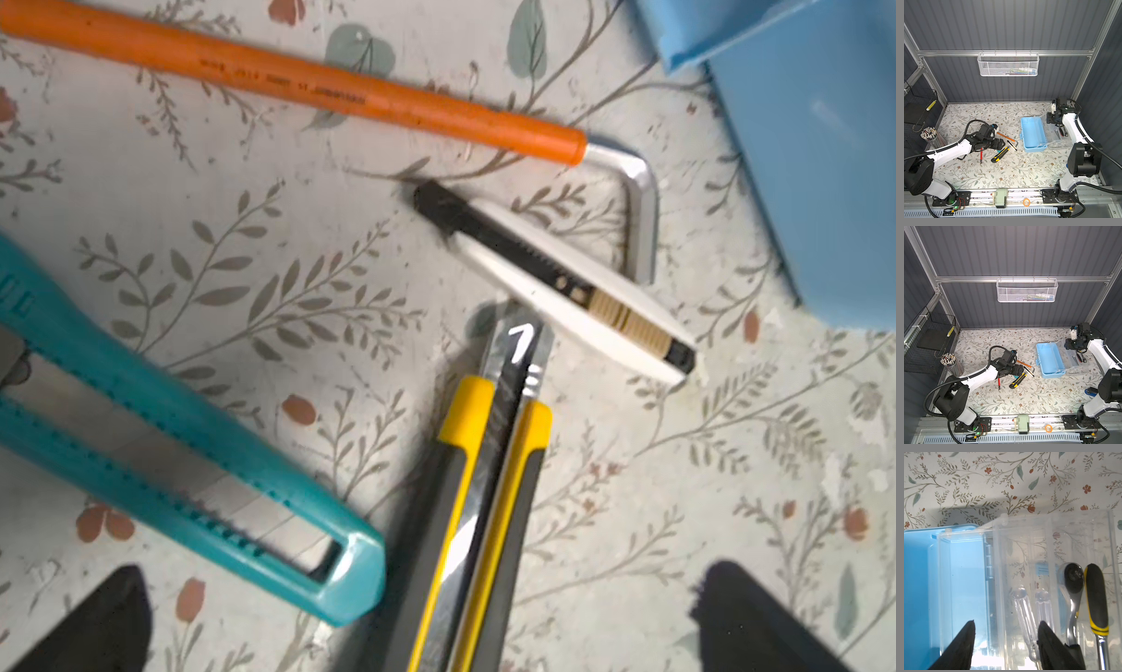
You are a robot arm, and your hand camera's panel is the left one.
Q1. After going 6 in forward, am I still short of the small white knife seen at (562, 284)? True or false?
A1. False

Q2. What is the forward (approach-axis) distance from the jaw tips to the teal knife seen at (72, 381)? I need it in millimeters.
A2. 53 mm

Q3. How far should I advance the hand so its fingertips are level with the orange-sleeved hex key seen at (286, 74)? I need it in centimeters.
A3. 10.3 cm

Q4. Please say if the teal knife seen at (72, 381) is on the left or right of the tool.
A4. Left

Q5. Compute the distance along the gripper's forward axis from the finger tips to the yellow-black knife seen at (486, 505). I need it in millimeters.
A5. 61 mm

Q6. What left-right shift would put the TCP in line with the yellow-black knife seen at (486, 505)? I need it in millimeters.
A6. Right: 18 mm

